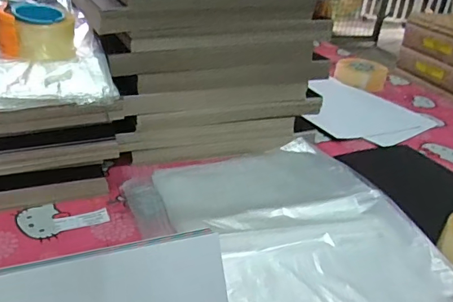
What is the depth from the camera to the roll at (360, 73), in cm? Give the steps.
Edge pixels: (335, 65), (385, 81)
Real size across the view ≈ 15.0 cm
Size in pixels = √((385 - 335)² + (81 - 65)²) = 52 px
Focal length ≈ 440 px
Depth = focal length · real size / size in pixels = 440 · 15.0 / 52 = 126.9 cm
